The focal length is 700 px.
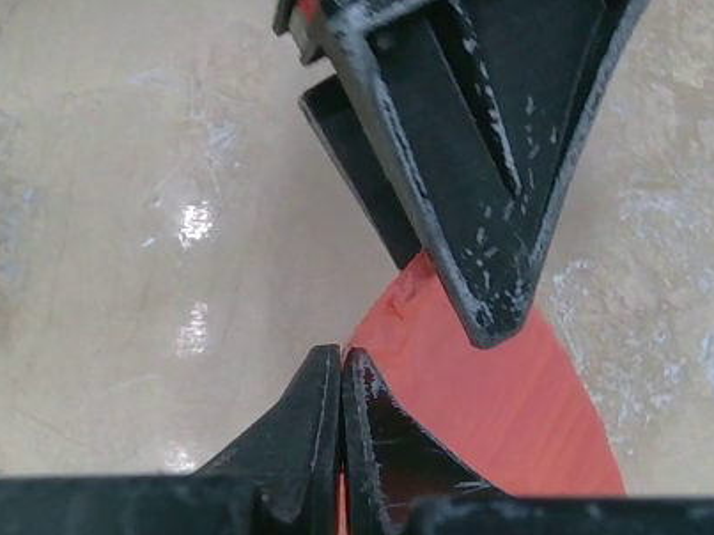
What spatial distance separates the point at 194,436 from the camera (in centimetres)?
32.3

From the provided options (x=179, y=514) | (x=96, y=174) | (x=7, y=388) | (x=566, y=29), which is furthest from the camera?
(x=96, y=174)

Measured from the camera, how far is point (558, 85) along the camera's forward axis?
5.98 inches

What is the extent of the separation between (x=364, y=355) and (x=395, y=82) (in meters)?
0.06

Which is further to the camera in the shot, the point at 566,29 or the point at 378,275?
the point at 378,275

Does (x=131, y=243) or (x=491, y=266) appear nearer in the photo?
(x=491, y=266)

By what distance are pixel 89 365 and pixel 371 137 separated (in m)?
0.24

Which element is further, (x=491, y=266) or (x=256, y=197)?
(x=256, y=197)

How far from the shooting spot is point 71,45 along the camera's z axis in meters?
0.38

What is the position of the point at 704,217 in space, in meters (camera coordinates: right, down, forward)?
(0.171, -0.025, 0.343)

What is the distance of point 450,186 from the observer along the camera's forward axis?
151mm

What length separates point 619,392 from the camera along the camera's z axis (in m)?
0.32

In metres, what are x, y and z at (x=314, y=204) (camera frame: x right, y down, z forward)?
(-0.021, -0.031, 0.350)

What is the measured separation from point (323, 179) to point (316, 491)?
0.940 ft

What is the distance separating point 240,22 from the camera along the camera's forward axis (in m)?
0.38

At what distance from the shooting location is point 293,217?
34.9 centimetres

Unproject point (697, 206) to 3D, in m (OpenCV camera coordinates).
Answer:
(0.168, -0.030, 0.345)

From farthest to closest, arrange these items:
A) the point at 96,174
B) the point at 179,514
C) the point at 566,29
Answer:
the point at 96,174 → the point at 566,29 → the point at 179,514

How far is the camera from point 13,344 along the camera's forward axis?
336 millimetres

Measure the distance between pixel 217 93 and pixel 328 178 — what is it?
0.252 ft

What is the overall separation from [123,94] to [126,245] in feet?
0.27

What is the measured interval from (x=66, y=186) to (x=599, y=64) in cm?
28.9

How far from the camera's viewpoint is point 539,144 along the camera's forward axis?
0.501 ft
